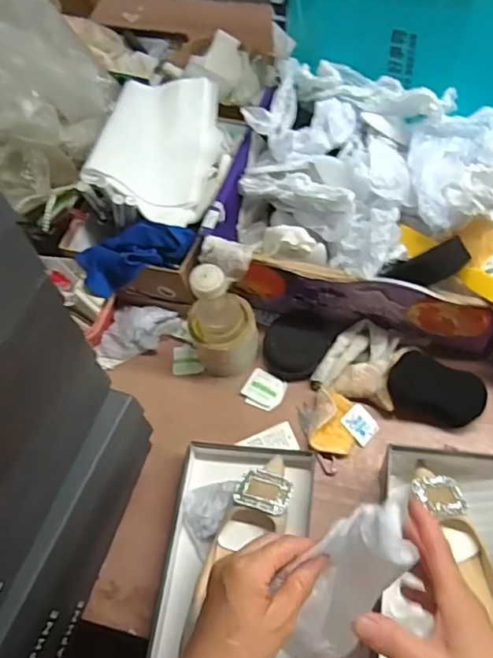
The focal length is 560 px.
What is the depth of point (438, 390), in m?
0.684
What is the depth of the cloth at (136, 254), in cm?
76.5
